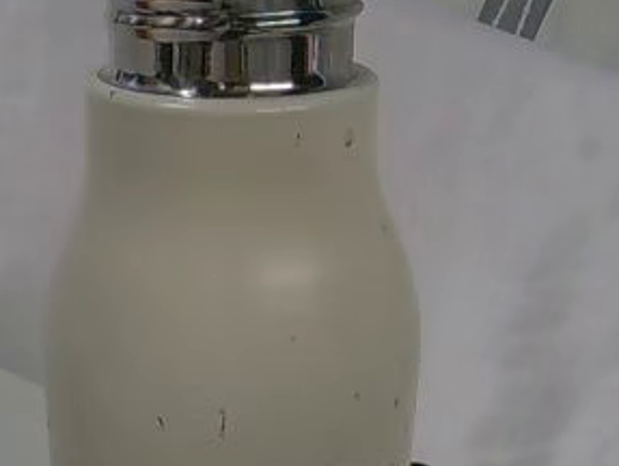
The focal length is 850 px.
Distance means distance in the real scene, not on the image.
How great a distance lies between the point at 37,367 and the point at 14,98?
192 millimetres

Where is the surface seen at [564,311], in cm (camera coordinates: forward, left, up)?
(55.8, -15.7, -4.9)

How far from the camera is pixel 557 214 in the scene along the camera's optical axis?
1.806ft

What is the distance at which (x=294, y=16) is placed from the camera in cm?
11.5

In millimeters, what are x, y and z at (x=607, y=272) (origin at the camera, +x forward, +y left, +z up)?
(553, -181, -25)

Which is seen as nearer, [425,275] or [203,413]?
[203,413]

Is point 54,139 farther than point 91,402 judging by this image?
Yes

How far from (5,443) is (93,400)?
1.193ft

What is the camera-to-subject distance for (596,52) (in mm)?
763

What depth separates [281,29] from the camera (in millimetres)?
115

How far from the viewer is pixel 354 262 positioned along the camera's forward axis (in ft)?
0.413

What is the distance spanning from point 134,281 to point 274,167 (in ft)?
0.085

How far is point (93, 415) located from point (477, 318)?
0.458 meters

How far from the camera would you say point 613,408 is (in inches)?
22.20

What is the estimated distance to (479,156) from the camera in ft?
1.801

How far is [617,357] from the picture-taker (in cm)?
56.0

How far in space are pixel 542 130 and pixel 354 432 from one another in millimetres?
445

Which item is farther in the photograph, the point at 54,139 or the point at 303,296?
the point at 54,139

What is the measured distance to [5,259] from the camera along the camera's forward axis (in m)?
0.581

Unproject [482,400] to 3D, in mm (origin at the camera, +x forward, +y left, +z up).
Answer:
(570, -109, -108)

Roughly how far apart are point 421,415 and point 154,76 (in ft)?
1.603
